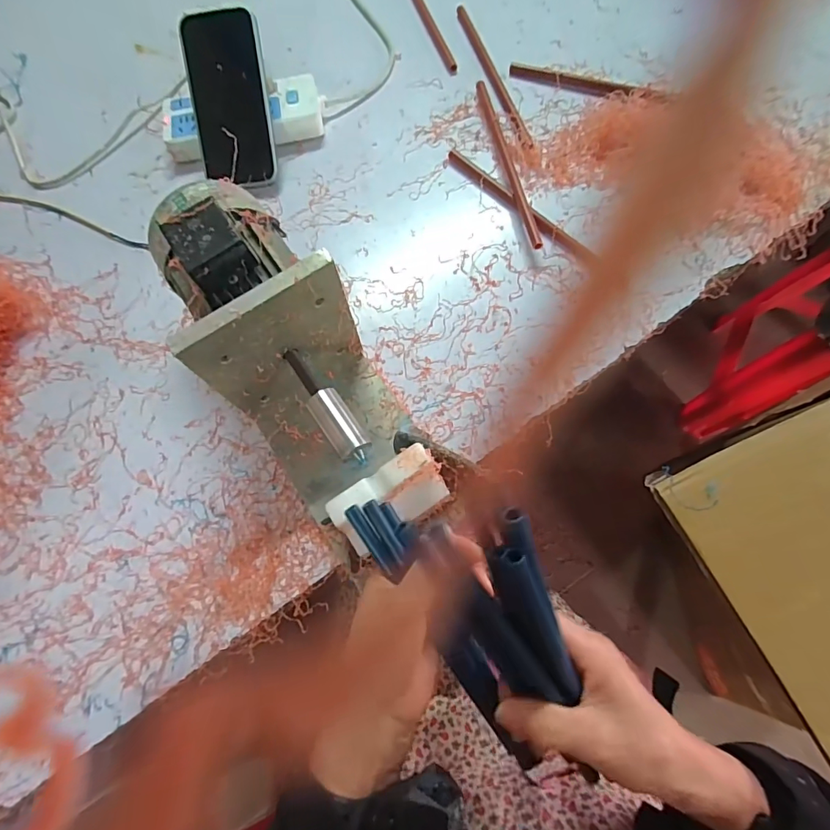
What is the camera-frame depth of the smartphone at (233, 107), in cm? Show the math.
Edge pixels: (215, 10), (244, 186)
Physical size across the line of sight ≈ 18.1 cm
Size in pixels = √((244 − 215)² + (186 − 10)²) = 178 px
Focal length ≈ 460 px
Distance from the camera = focal length × physical size ÷ size in pixels = 460 × 18.1 ÷ 178 = 46.8 cm
